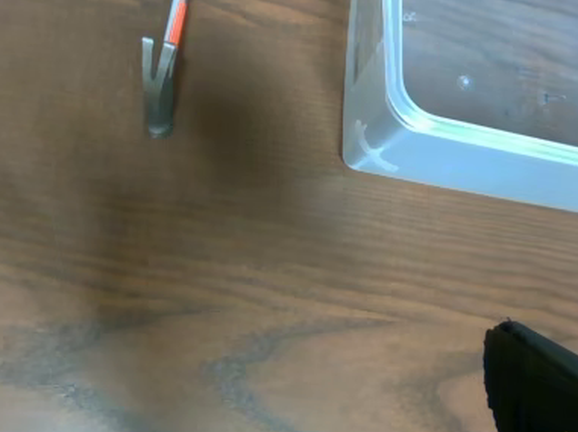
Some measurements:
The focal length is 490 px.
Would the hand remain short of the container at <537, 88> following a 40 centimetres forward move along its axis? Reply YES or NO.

NO.

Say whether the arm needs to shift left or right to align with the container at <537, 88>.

For the container at <537, 88>, it's right.

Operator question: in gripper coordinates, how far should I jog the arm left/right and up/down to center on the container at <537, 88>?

Go 20.5 centimetres right and 2.8 centimetres down.

